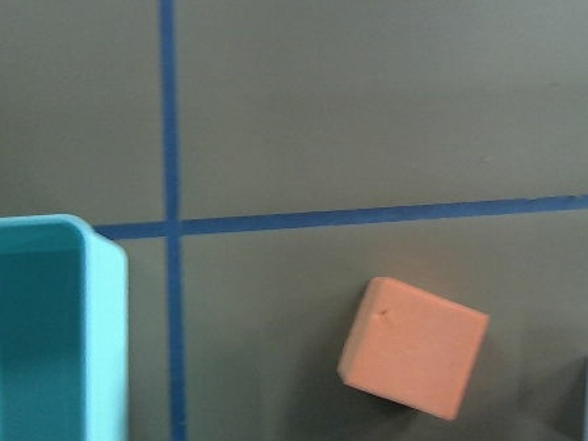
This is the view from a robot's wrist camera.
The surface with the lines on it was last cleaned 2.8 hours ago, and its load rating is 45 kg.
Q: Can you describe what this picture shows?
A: An orange block rests on a grey-brown surface marked with crossing blue lines, with part of an open teal container at the left.
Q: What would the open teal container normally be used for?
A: Holding or storing things.
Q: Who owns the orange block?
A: The photo can't tell me that.
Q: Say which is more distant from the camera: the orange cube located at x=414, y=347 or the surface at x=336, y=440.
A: surface at x=336, y=440
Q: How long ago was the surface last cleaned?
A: 2.8 hours ago.
